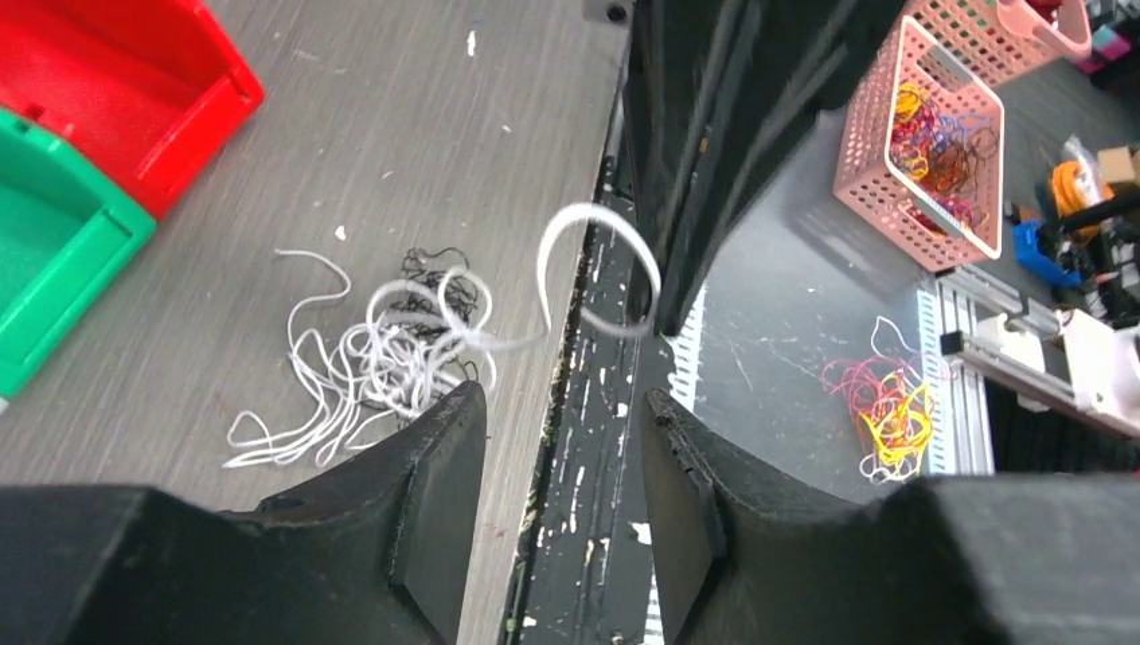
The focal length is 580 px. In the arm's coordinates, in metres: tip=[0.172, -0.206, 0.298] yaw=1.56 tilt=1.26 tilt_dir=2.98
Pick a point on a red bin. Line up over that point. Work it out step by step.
Red bin: pixel (124, 70)
Where the gripper would land: (381, 486)
Gap right in the picture: about -0.202 m
Gap up in the picture: about 0.265 m
Picture right, in the arm's axes = (cos(yaw), sin(yaw)) = (cos(1.56), sin(1.56)) = (0.011, 1.000)
Picture up, in the arm's axes = (-sin(yaw), cos(yaw)) = (-1.000, 0.011)
Move = gap right * picture right + gap up * picture up = -0.202 * (0.011, 1.000) + 0.265 * (-1.000, 0.011) = (-0.267, -0.199) m
New position = tip + move = (0.172, -0.206) + (-0.267, -0.199) = (-0.095, -0.405) m
Distance to move = sqrt((-0.267)^2 + (-0.199)^2) = 0.333 m
Lined up before moving (within 0.02 m)? 0.333 >= 0.02, so no
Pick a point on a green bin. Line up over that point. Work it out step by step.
Green bin: pixel (49, 241)
Where the gripper would land: (381, 486)
Gap right in the picture: about -0.210 m
Gap up in the picture: about 0.132 m
Picture right, in the arm's axes = (cos(yaw), sin(yaw)) = (cos(1.56), sin(1.56)) = (0.011, 1.000)
Picture up, in the arm's axes = (-sin(yaw), cos(yaw)) = (-1.000, 0.011)
Move = gap right * picture right + gap up * picture up = -0.210 * (0.011, 1.000) + 0.132 * (-1.000, 0.011) = (-0.134, -0.209) m
New position = tip + move = (0.172, -0.206) + (-0.134, -0.209) = (0.038, -0.415) m
Distance to move = sqrt((-0.134)^2 + (-0.209)^2) = 0.248 m
Lined up before moving (within 0.02 m)? 0.248 >= 0.02, so no
